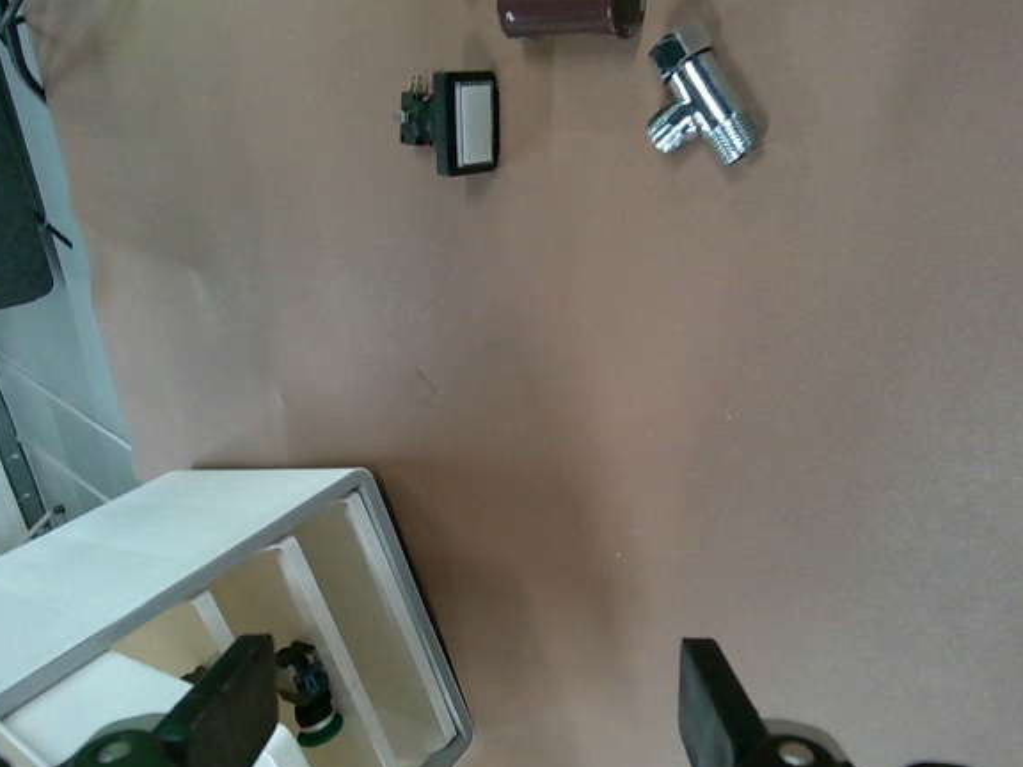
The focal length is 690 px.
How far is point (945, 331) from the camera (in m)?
0.278
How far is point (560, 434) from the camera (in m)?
0.424
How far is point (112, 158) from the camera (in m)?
0.622
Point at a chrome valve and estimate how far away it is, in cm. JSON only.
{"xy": [700, 100], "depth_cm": 28.4}
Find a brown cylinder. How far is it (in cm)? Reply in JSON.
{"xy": [569, 9], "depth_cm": 29.5}
